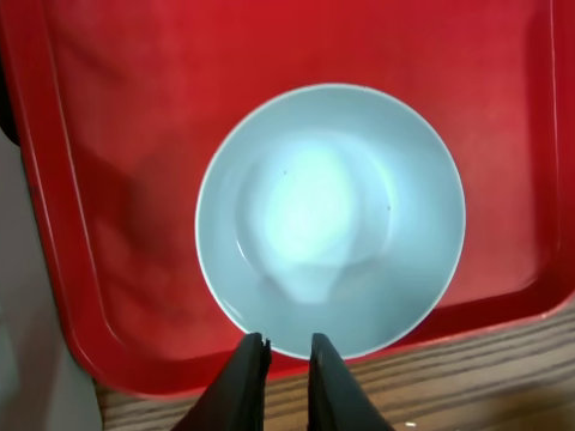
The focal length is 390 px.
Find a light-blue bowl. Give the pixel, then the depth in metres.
<332, 222>, 0.213 metres

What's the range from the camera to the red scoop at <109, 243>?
No red scoop in view, so I can't say.

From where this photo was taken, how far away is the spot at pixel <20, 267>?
Around 0.163 metres.

